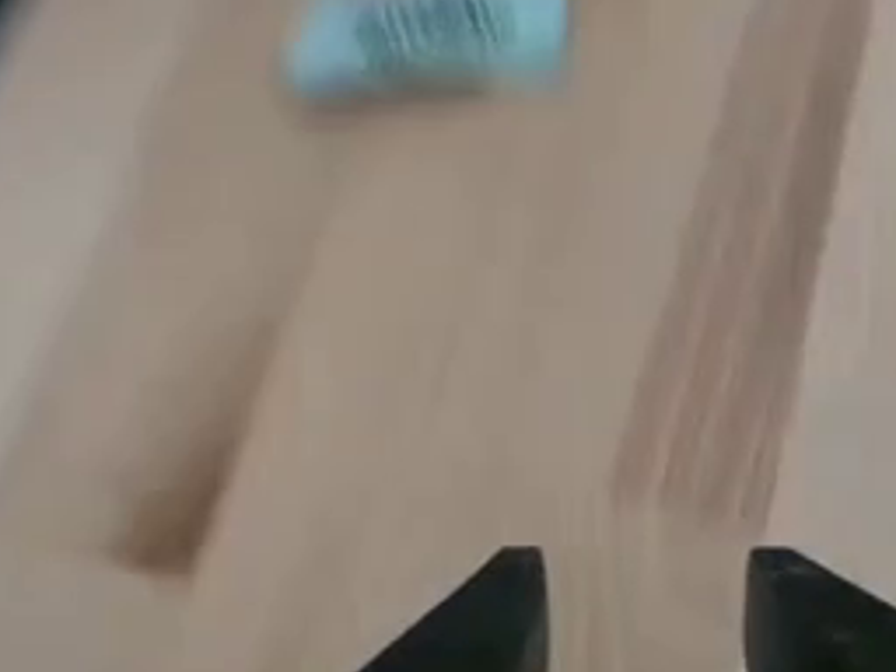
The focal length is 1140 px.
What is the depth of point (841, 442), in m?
0.195
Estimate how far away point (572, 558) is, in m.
0.194
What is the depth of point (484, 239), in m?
0.220
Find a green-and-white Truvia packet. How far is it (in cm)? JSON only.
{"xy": [460, 22], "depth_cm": 23.9}
